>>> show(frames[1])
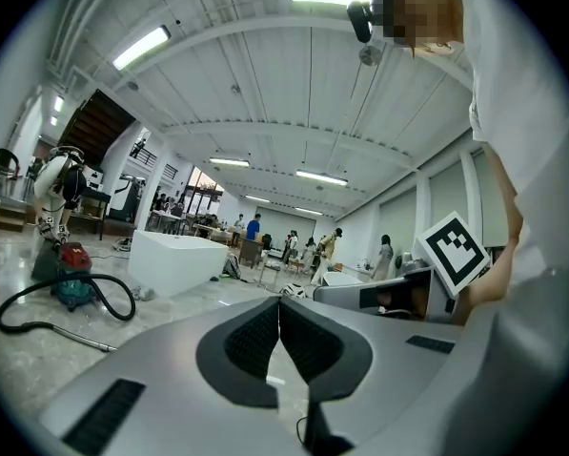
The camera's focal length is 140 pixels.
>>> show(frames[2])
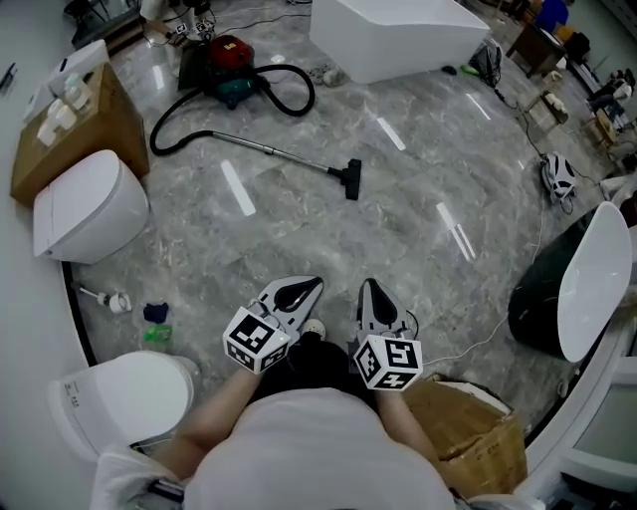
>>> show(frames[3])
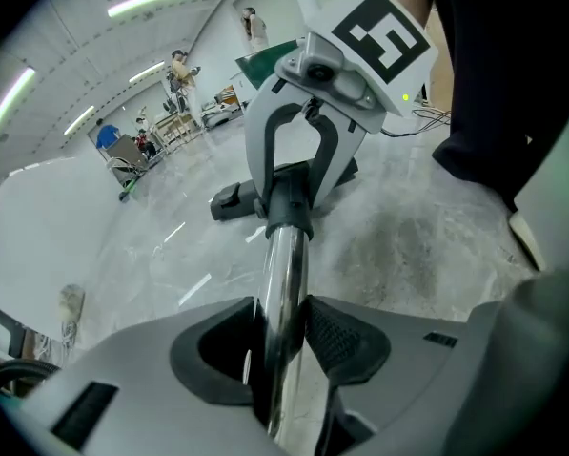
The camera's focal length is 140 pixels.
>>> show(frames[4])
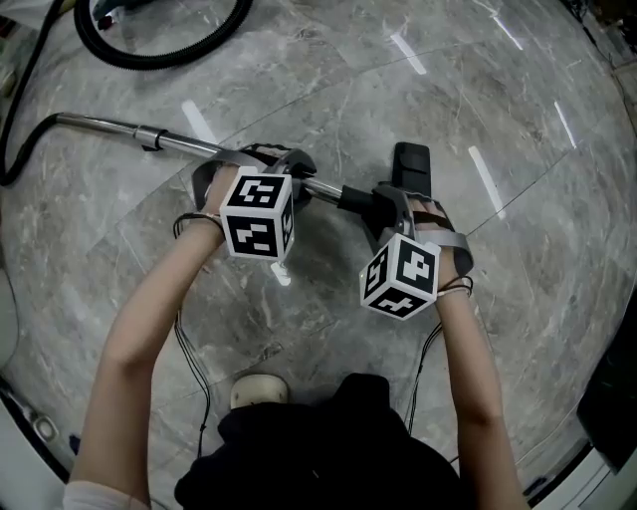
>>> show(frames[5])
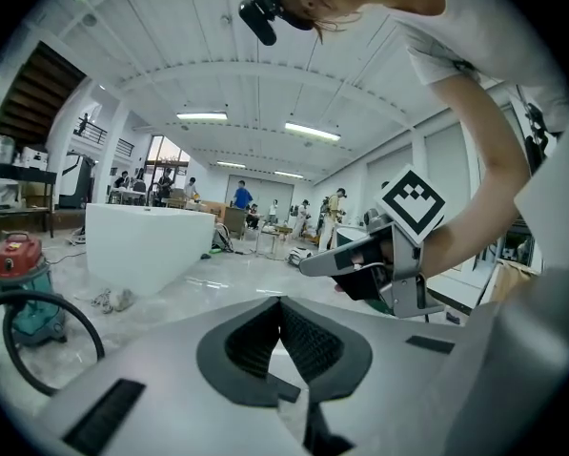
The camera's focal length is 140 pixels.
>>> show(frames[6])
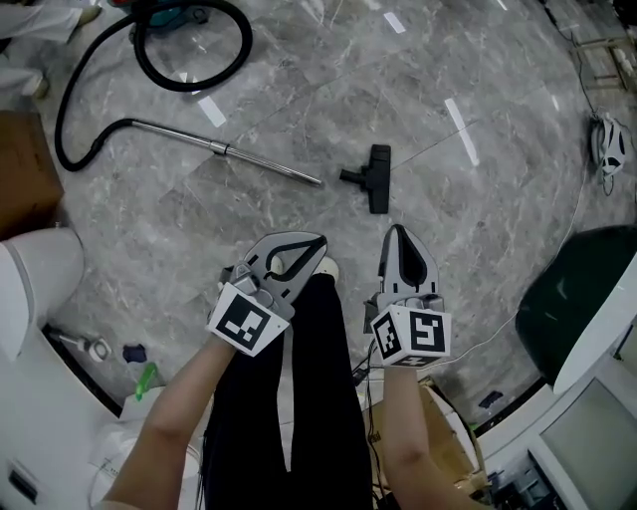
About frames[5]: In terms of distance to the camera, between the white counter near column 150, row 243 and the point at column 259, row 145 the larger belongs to the point at column 259, row 145.
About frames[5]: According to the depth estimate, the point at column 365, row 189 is 3.57 meters from the camera.
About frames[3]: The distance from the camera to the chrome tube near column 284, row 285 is 0.09 meters.
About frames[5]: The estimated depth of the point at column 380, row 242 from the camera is 0.14 meters.
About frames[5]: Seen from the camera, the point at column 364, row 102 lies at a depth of 1.69 meters.
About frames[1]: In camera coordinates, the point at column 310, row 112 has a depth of 1.86 meters.
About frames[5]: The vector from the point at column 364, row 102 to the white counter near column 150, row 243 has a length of 3.15 meters.
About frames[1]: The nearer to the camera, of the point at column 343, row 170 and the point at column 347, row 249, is the point at column 343, row 170.
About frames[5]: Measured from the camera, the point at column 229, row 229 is 3.35 meters away.
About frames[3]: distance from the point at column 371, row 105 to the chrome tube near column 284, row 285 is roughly 0.16 meters
